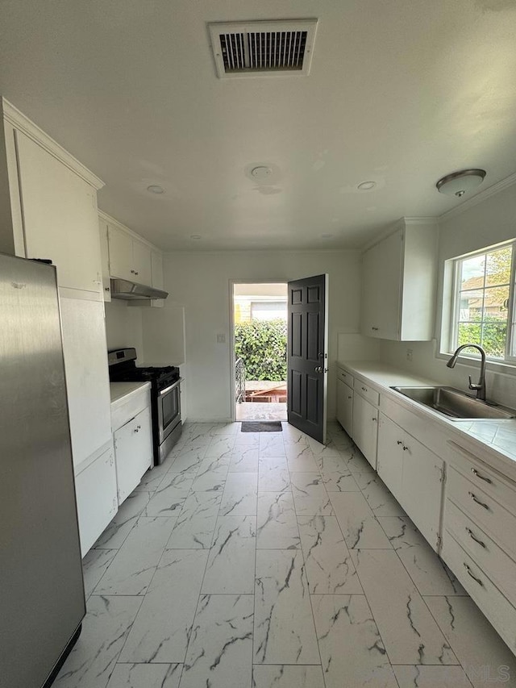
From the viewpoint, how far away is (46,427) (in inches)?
41.1

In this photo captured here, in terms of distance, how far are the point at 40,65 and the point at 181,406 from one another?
3.20 metres

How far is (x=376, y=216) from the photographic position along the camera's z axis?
96.6 inches

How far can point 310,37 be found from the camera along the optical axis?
2.82ft

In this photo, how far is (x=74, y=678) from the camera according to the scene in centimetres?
111

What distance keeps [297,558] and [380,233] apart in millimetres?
3060

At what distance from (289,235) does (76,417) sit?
8.60 ft

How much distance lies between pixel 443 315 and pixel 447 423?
137cm

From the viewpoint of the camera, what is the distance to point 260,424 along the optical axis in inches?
147

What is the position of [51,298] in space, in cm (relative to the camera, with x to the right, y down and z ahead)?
(-85, -18, 109)

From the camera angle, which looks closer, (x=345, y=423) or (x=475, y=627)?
(x=475, y=627)

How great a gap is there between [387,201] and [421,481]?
2.07 m

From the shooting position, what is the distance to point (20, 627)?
0.92 meters

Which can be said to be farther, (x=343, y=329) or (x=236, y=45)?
(x=343, y=329)

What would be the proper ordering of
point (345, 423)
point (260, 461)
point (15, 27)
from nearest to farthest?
1. point (15, 27)
2. point (260, 461)
3. point (345, 423)

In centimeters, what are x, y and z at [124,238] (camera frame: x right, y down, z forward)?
(-131, -104, 261)

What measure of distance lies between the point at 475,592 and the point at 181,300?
3661mm

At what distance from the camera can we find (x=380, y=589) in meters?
1.47

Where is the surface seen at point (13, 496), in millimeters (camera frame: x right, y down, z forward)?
(-830, 517, 901)

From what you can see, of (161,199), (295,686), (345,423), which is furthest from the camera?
(345,423)

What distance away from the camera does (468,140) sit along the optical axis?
137 cm

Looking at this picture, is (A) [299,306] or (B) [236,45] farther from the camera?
(A) [299,306]

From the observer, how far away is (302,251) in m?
3.62
